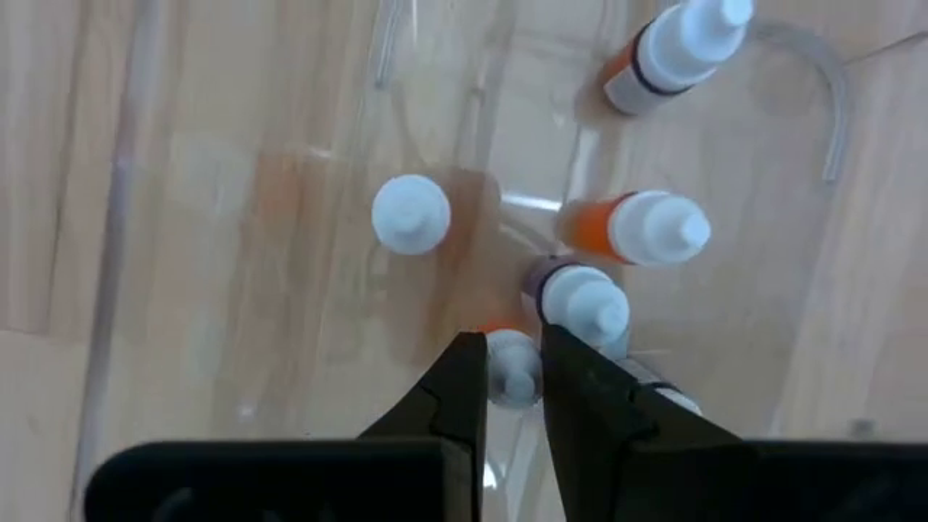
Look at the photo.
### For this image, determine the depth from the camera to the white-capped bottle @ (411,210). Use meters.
0.092 m.

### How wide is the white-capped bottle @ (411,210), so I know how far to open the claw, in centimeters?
1.6 cm.

